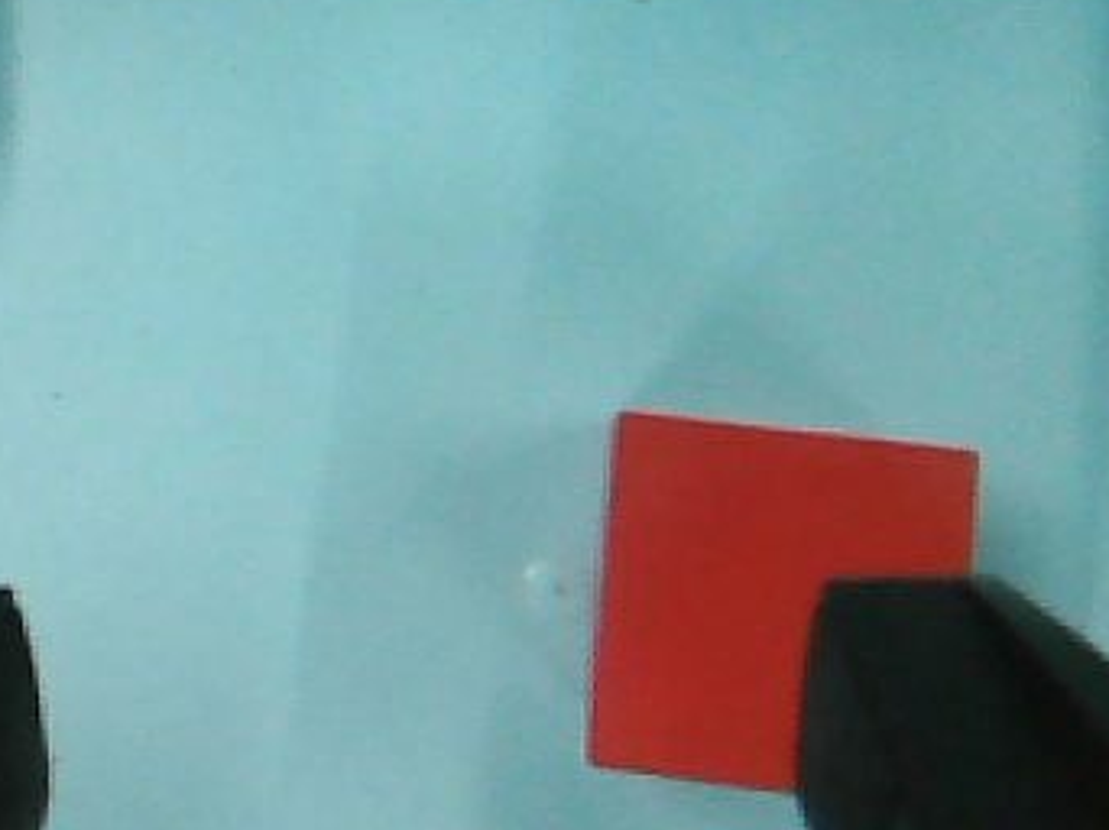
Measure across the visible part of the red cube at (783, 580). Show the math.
True size ≈ 3.6 cm
Opposite edges: (760, 788), (801, 430)
Apparent size = √((801 − 760)² + (788 − 430)²) = 360 px
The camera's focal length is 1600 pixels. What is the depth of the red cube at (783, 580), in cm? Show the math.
Distance = focal length × true size / apparent size = 1600 × 3.6 / 360 = 16.0 cm
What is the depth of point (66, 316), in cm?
20.3
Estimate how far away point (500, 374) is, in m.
0.196
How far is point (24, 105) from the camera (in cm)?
20.7
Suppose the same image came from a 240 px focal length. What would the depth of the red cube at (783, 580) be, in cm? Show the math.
Distance = focal length × true size / apparent size = 240 × 3.6 / 360 = 2.4 cm
